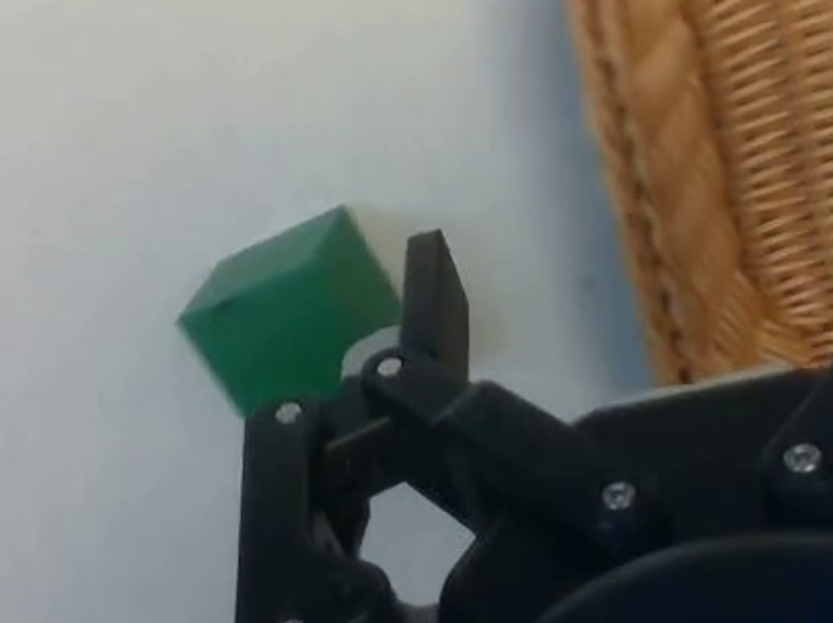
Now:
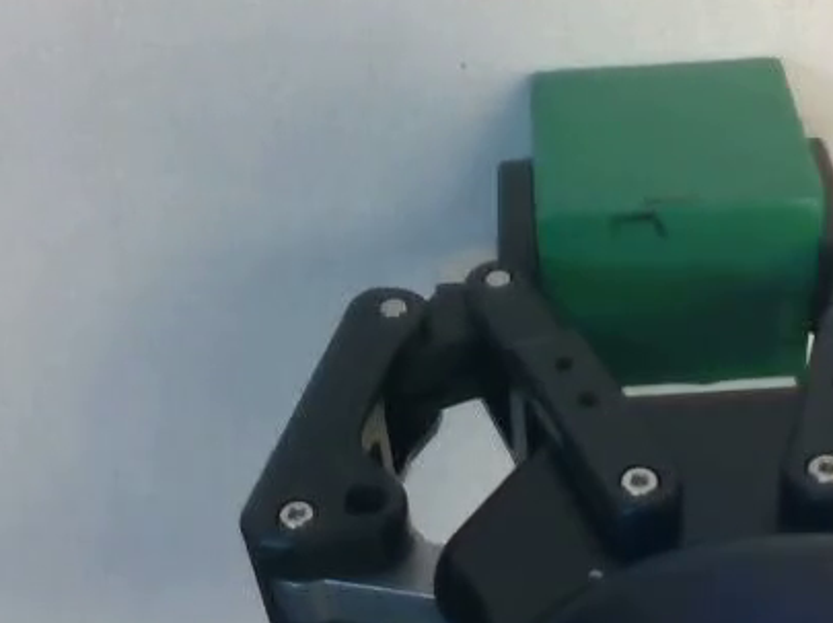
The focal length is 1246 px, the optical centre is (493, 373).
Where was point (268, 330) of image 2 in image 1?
[138, 444]
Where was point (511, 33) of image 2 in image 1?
[209, 217]
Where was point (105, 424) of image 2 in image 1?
[60, 537]
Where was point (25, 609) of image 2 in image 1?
out of view
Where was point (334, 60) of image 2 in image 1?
[120, 254]
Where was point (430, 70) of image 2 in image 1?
[174, 249]
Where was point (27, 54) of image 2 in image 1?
out of view
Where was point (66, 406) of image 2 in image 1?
[33, 527]
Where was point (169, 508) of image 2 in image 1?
[117, 600]
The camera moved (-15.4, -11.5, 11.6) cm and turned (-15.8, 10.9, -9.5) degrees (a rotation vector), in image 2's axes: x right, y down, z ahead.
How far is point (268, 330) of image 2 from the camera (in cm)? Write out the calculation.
Match in image 1: (138, 444)
Lens distortion: small
With the camera's turn undone = (138, 444) rotated by (15.8, -10.9, 9.5) degrees = (-130, -1)
Parallax in x = -130 - 268 = -398 px
Pixels from centre = -130 - 493 = -623 px
Depth = (focal length · move right - pixels from centre · move ahead) / parallax = (1246 · (-15.4) - (-623) · 11.6) / (-398) = (-19188.4 - (-7226.8)) / (-398) = -11961.6 / (-398) = 30.1 cm
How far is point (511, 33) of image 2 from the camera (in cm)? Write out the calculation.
Match in image 1: (209, 217)
Lens distortion: small
With the camera's turn undone = (209, 217) rotated by (15.8, -10.9, 9.5) degrees = (-26, -253)
Parallax in x = -26 - 511 = -537 px
Pixels from centre = -26 - 493 = -519 px
Depth = (focal length · move right - pixels from centre · move ahead) / parallax = (1246 · (-15.4) - (-519) · 11.6) / (-537) = (-19188.4 - (-6020.4)) / (-537) = -13168 / (-537) = 24.5 cm
